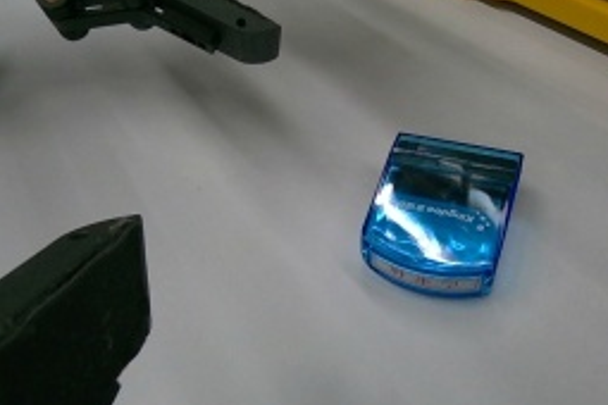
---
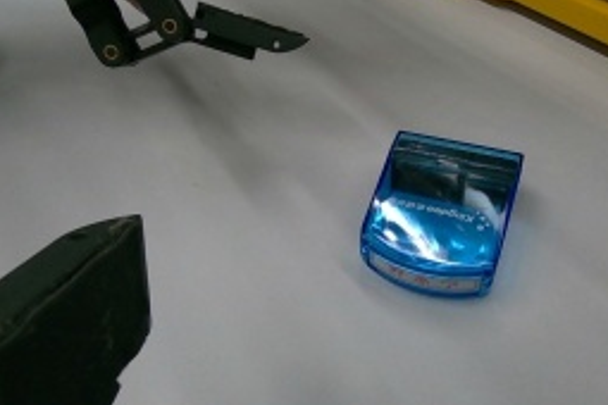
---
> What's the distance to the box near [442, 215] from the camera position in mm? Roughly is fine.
179 mm
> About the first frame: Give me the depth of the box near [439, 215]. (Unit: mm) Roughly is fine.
180 mm
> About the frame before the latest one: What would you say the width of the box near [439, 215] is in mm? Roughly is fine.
47 mm
